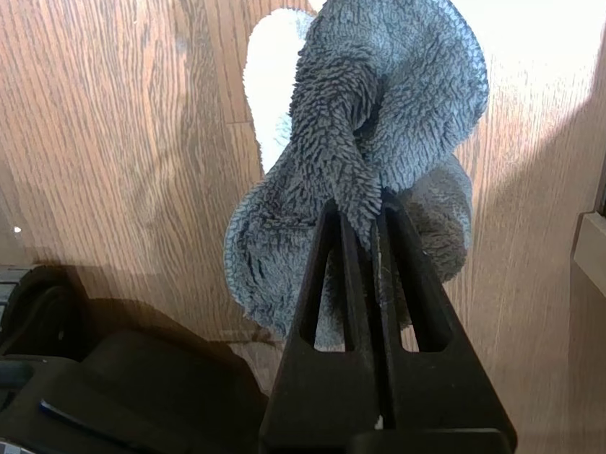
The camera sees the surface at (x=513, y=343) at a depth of 54.1 centimeters.
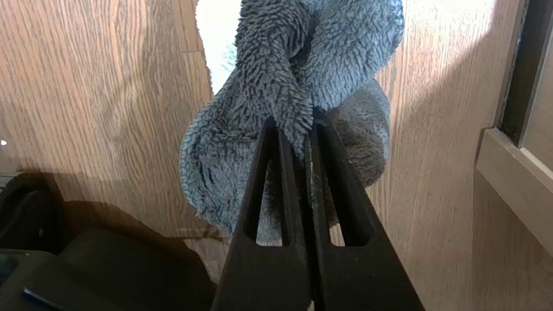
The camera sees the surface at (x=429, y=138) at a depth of 48.6 centimeters.
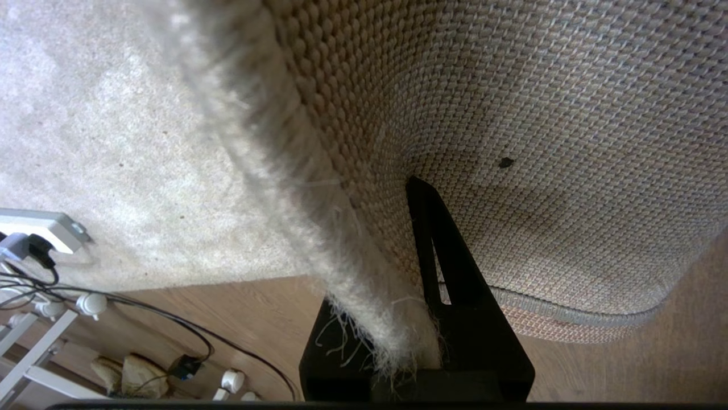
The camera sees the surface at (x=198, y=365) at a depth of 91.5 centimeters.
